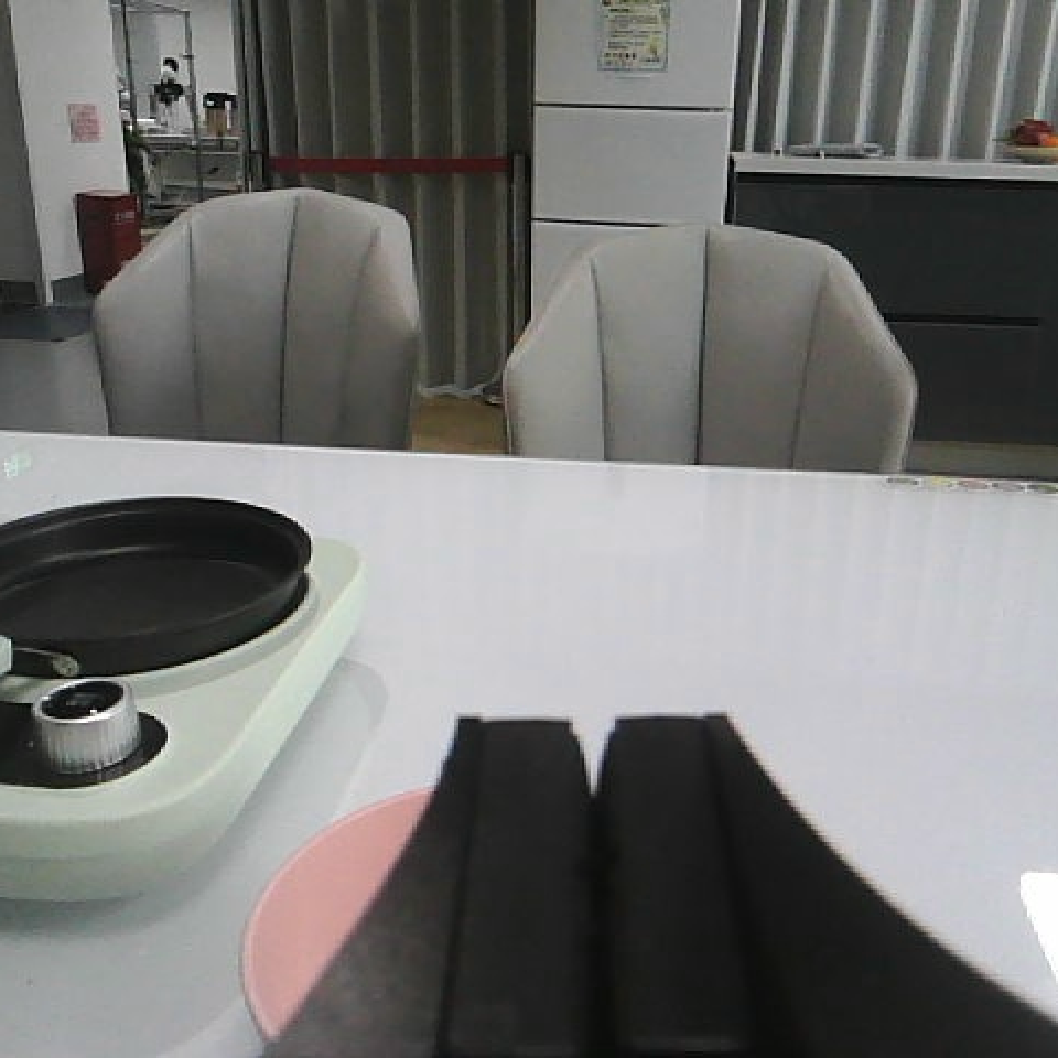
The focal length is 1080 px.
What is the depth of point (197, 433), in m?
1.684
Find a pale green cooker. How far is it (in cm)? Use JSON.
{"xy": [162, 770], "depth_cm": 37.5}
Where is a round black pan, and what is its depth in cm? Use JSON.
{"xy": [113, 580], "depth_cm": 53.3}
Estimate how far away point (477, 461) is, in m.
0.910
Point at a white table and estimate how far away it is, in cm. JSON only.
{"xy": [799, 640], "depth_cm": 61.5}
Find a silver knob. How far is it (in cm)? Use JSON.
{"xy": [91, 719], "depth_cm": 36.9}
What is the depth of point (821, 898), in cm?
8.1
